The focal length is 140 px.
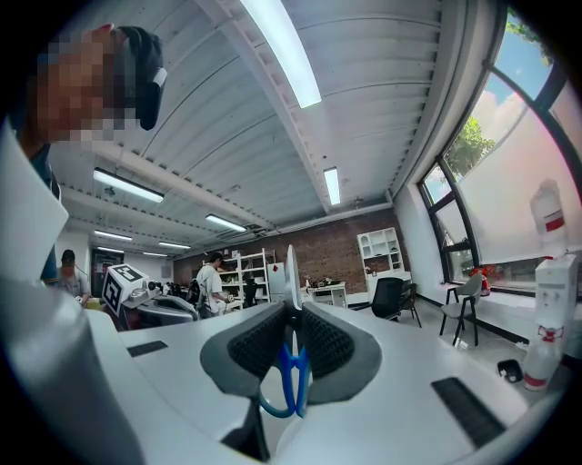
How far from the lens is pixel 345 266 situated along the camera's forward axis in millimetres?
4094

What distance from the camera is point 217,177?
231.5 centimetres

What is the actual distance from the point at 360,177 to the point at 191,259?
7.48m

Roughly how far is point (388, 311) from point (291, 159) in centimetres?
269.0

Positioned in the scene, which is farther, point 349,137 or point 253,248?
point 253,248

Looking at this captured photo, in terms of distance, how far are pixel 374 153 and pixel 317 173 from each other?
118.3 cm

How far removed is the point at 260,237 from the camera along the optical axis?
17.259ft

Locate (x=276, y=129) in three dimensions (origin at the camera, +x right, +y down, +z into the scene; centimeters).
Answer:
(-21.8, -146.8, 161.0)

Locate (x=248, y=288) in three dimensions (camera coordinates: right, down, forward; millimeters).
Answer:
(-1301, 1548, 3827)

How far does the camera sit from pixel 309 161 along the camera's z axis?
200.6cm

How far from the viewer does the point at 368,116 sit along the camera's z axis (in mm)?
1435

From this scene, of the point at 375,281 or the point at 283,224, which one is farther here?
the point at 283,224

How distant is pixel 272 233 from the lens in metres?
5.02

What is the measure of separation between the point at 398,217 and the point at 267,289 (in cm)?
463.9

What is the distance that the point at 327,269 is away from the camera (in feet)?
14.01

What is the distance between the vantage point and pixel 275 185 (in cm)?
291.0

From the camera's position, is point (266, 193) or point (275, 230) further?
point (275, 230)
